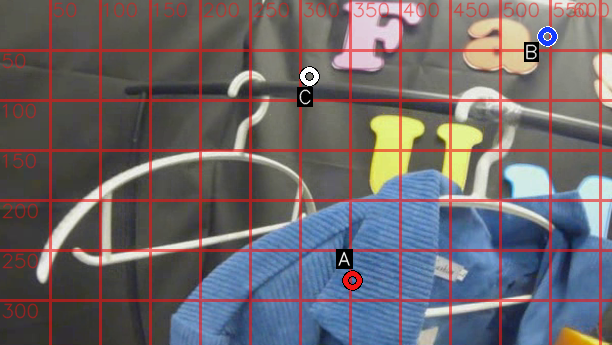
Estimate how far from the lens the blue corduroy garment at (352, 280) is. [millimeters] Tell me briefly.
Its depth is about 169 millimeters.
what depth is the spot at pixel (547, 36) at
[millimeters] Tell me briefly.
Approximately 765 millimeters.
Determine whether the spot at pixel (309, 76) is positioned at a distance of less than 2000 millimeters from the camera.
Yes
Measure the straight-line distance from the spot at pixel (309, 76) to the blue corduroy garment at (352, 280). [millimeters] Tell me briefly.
1033 millimeters
